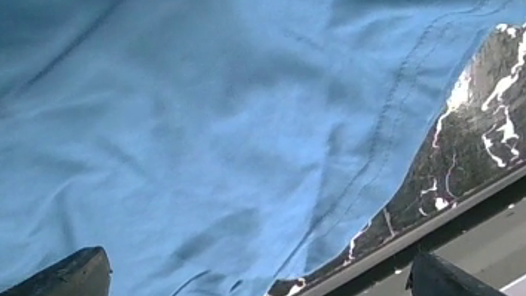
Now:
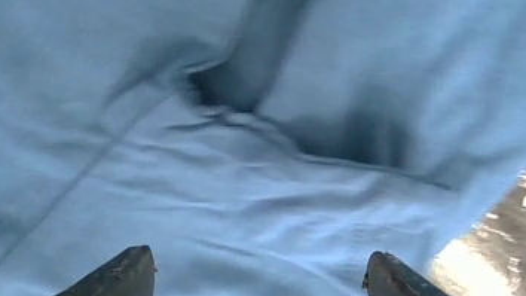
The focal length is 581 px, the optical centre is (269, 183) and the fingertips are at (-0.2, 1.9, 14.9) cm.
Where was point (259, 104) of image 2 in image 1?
out of view
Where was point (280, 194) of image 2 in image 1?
out of view
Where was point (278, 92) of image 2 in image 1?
out of view
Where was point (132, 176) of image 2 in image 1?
out of view
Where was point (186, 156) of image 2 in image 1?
out of view
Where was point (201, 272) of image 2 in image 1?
[279, 66]
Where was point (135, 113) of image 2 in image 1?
out of view
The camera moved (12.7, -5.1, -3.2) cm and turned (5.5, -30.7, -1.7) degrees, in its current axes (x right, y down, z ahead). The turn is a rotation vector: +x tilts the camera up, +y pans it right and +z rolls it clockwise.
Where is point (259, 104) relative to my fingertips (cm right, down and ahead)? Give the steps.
Match in image 1: out of view, so can't triangulate
Depth ≈ 16.7 cm
Right of the camera = (x - centre x) * depth / focal length = (259 - 269) * 16.7 / 581 = -0.3 cm
Down from the camera = (y - centre y) * depth / focal length = (104 - 183) * 16.7 / 581 = -2.3 cm
Offset = (right, down, depth) - fingertips = (-0.3, -2.3, 16.7) - (-0.2, 1.9, 14.9) = (-0.1, -4.2, 1.8) cm
Would closing now pinch that exact spot? no
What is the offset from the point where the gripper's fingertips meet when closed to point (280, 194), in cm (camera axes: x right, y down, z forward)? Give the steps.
Match in image 1: out of view, so can't triangulate
Depth ≈ 17.8 cm
Right of the camera = (x - centre x) * depth / focal length = (280 - 269) * 17.8 / 581 = 0.3 cm
Down from the camera = (y - centre y) * depth / focal length = (194 - 183) * 17.8 / 581 = 0.3 cm
Offset = (right, down, depth) - fingertips = (0.3, 0.3, 17.8) - (-0.2, 1.9, 14.9) = (0.5, -1.6, 2.9) cm
Would closing now pinch that exact spot? no
